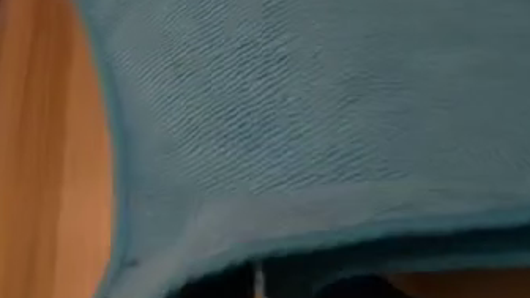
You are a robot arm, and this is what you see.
The approach-axis offset between the TCP and the blue towel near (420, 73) is 20 mm.
The side offset from the fingertips to the blue towel works out to 30 mm to the right.
